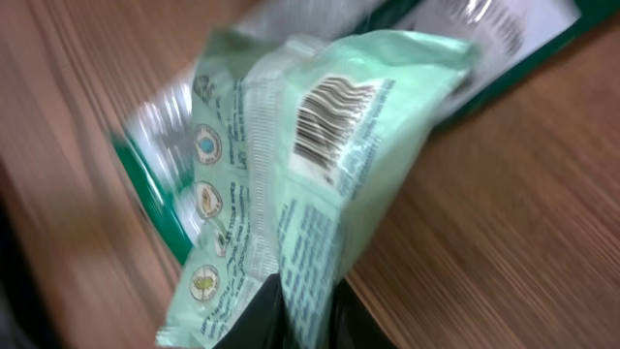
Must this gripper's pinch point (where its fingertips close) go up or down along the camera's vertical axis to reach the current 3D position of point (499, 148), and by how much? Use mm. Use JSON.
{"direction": "up", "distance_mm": 48}

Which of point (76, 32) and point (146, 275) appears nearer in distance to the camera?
point (146, 275)

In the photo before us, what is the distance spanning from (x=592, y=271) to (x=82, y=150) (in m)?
0.36

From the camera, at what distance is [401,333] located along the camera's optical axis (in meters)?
0.17

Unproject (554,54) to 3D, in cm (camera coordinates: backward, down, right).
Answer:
(-16.6, -6.3, 13.2)

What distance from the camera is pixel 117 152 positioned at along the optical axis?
0.25 m

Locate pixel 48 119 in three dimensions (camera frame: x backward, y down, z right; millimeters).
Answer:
(-289, -50, -240)

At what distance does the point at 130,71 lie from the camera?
262 mm

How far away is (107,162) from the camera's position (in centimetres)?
26.0

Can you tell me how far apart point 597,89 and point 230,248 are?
21.0cm

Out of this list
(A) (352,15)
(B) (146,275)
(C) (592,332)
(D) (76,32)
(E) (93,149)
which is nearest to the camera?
(C) (592,332)

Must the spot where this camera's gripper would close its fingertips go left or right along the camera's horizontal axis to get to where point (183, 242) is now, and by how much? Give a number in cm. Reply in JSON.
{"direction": "left", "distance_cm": 7.9}

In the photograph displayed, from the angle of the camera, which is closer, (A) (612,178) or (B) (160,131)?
(A) (612,178)

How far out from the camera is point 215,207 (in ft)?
0.60

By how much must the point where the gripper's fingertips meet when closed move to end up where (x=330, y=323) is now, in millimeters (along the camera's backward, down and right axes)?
(18, 2, 6)

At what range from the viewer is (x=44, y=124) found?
291 millimetres

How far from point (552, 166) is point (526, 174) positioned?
0.042 feet

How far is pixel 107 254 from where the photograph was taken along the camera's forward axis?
0.816 feet

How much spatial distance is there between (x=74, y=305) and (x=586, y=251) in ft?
1.15

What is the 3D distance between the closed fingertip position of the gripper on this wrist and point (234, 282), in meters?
0.09

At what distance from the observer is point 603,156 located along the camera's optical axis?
15.5 centimetres

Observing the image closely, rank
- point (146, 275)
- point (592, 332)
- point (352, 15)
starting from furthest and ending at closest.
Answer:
point (146, 275)
point (352, 15)
point (592, 332)

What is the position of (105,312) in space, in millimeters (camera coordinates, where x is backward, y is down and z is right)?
(-243, 108, -158)

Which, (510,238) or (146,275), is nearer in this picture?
(510,238)

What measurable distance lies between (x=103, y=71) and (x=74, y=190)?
0.11m

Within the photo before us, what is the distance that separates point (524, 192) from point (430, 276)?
0.07m

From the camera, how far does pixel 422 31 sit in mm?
177
